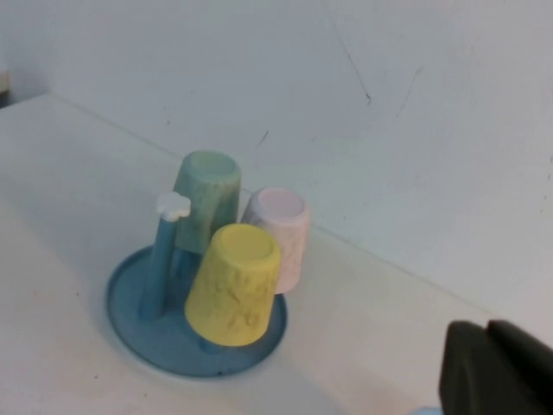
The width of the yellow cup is 6.6cm.
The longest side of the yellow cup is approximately 10.2cm.
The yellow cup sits 41.8cm from the camera.
